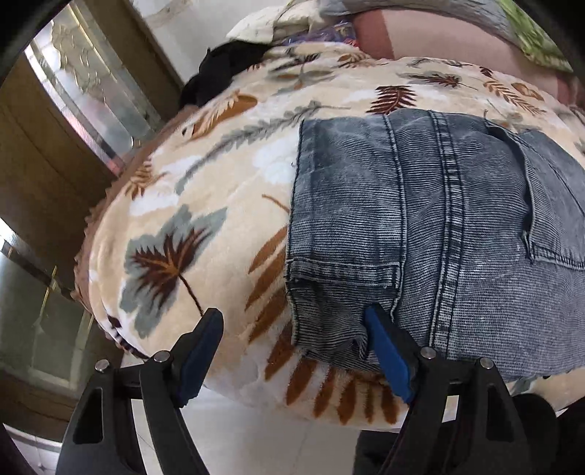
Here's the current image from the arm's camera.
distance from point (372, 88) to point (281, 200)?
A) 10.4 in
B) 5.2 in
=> A) 10.4 in
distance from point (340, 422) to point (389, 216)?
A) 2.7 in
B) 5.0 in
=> B) 5.0 in
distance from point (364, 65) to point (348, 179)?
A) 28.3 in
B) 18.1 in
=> B) 18.1 in
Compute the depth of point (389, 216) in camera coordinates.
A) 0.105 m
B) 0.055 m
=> A) 0.105 m
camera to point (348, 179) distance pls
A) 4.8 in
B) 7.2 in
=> A) 4.8 in
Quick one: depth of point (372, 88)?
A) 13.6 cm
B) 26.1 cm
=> B) 26.1 cm
